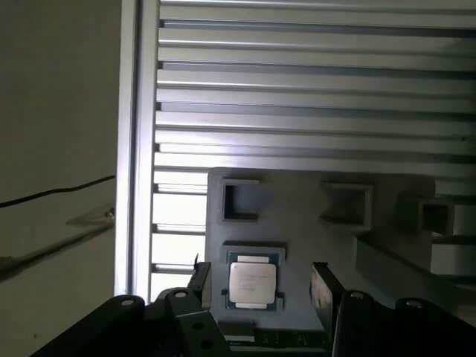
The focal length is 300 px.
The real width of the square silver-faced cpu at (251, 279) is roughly 4.2 cm.
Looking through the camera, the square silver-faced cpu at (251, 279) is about 26.8 cm away.
